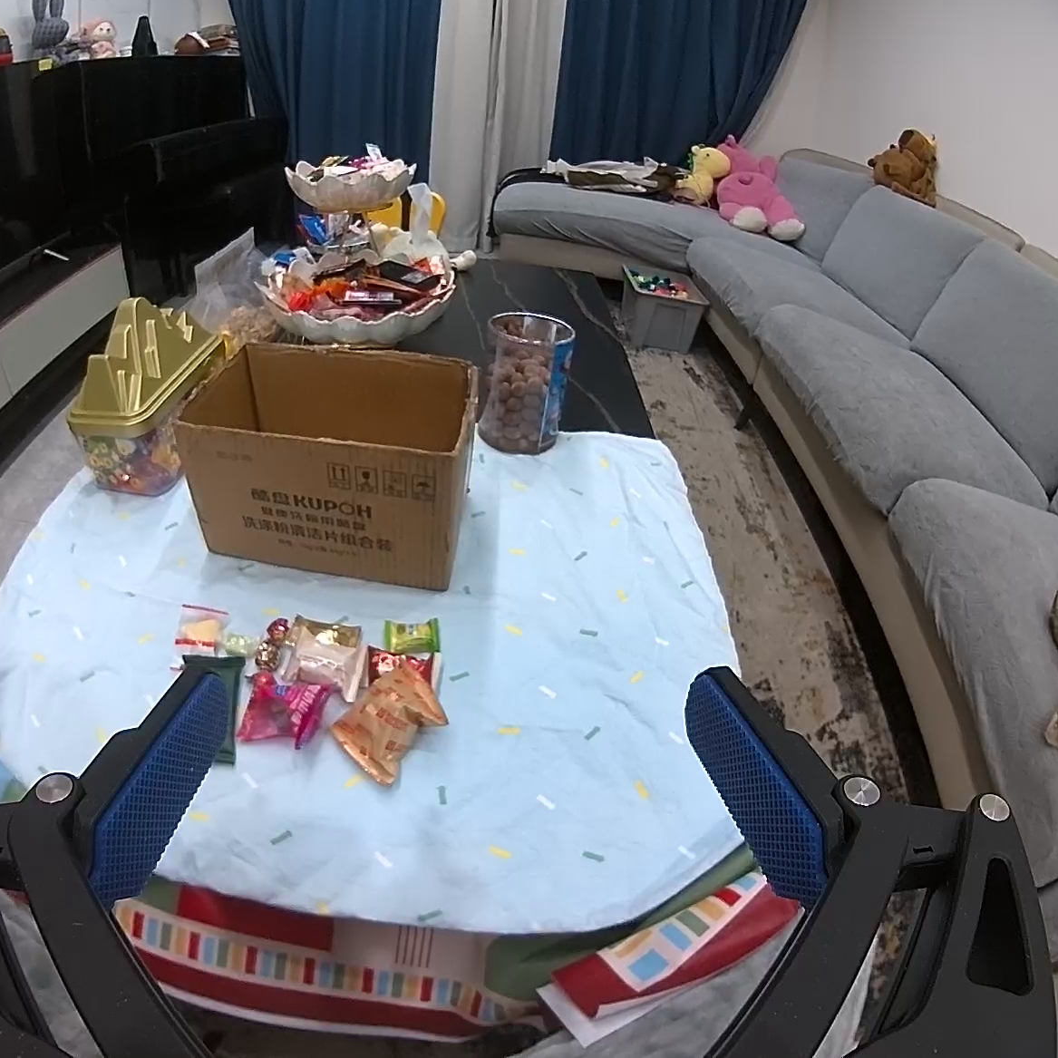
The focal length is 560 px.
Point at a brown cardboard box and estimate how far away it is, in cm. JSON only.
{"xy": [331, 462], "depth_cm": 40.3}
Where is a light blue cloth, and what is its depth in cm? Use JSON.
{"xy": [563, 801], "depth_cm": 34.7}
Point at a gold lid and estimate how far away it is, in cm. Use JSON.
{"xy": [160, 355], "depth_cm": 53.8}
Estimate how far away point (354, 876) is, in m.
0.300
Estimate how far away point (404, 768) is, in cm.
36.4
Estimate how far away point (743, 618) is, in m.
0.980
